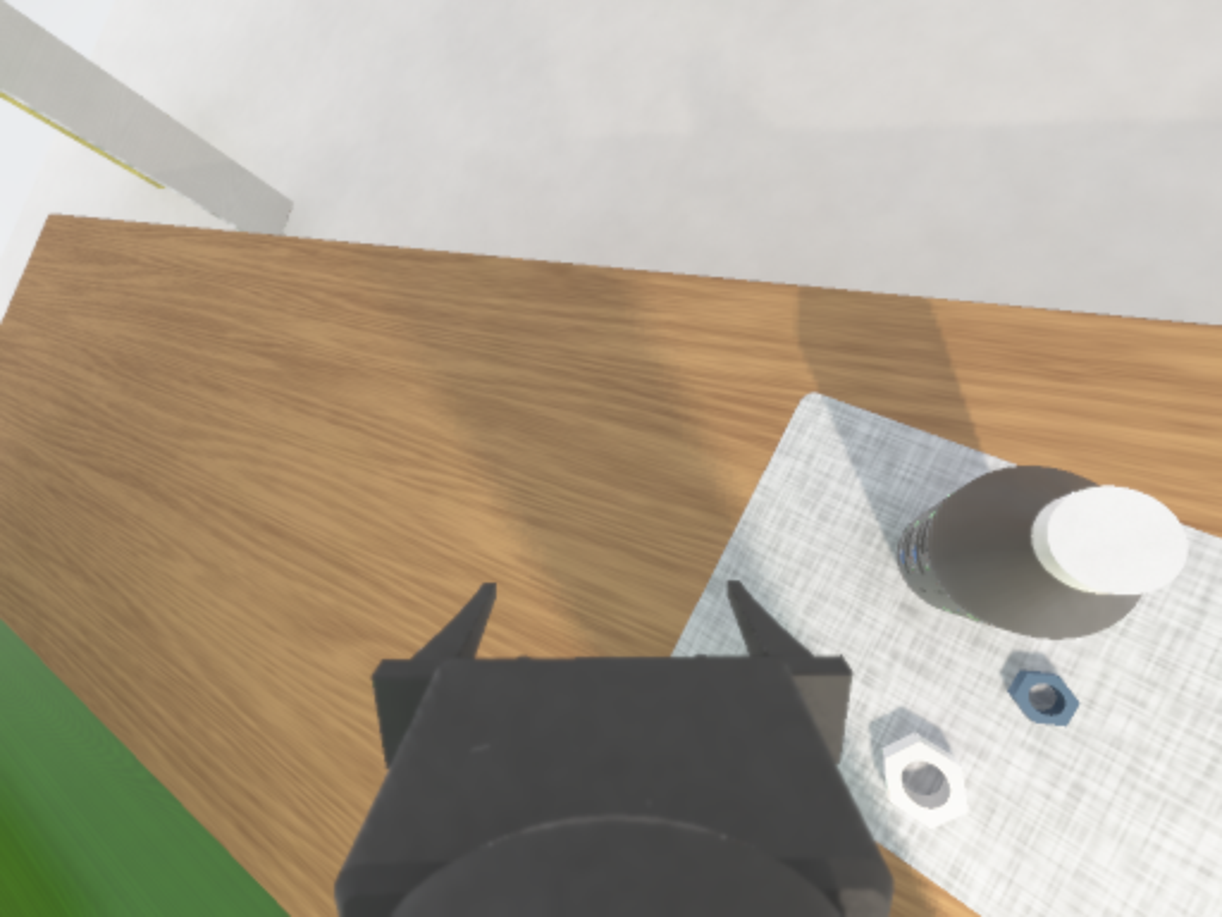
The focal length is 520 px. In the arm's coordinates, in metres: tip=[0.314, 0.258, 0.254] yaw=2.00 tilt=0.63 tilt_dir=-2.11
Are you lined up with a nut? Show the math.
Nut: pixel (917, 803)
Spot straight below the gripper: (742, 580)
Error right in the picture ≈ 0.093 m
Error up in the picture ≈ -0.125 m
Picture right, in the arm's axes = (cos(yaw), sin(yaw)) = (cos(2.00), sin(2.00)) = (-0.416, 0.909)
Picture up, in the arm's axes = (-sin(yaw), cos(yaw)) = (-0.909, -0.416)
Move = error right × picture right + error up × picture up = 0.093 × (-0.416, 0.909) + (-0.125) × (-0.909, -0.416) = (0.075, 0.137) m
Target = tip + move = (0.314, 0.258) + (0.075, 0.137) = (0.389, 0.395) m
Length of the move = √(0.075² + 0.137²) = 0.156 m
Lined up (within 0.02 m)? 0.156 ≥ 0.02, so no
